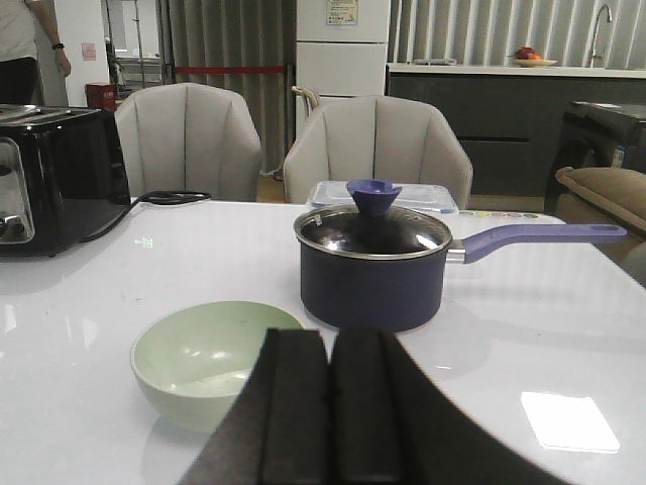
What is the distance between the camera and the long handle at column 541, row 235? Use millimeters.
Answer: Roughly 520 millimeters.
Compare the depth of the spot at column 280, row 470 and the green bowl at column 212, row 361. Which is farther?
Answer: The green bowl at column 212, row 361 is deeper.
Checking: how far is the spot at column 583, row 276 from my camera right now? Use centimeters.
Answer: That's 65.5 centimeters.
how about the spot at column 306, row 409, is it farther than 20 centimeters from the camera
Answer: no
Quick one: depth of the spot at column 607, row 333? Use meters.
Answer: About 0.522 meters from the camera.
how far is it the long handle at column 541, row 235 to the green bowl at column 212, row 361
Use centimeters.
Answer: Around 35.4 centimeters, point to point.
